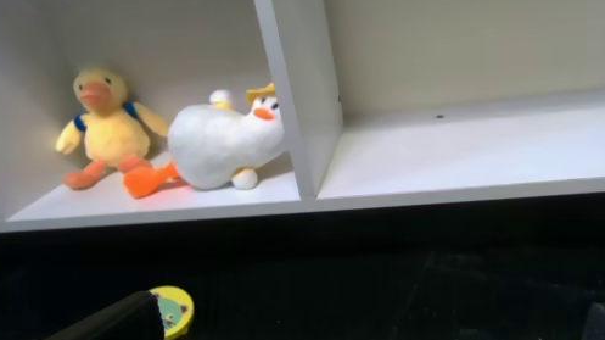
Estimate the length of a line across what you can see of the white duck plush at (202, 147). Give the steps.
True size ≈ 7.4 cm
Edges: (197, 105), (207, 187)
Size in pixels = √((207 − 197)² + (187 − 105)²) = 83 px
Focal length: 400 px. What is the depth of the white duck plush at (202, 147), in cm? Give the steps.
Depth = focal length × true size / size in pixels = 400 × 7.4 / 83 = 35.7 cm
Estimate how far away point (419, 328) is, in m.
0.305
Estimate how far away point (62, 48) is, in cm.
45.0
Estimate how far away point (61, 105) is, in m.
0.445
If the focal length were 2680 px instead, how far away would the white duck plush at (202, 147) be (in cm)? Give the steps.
Depth = focal length × true size / size in pixels = 2680 × 7.4 / 83 = 238.9 cm
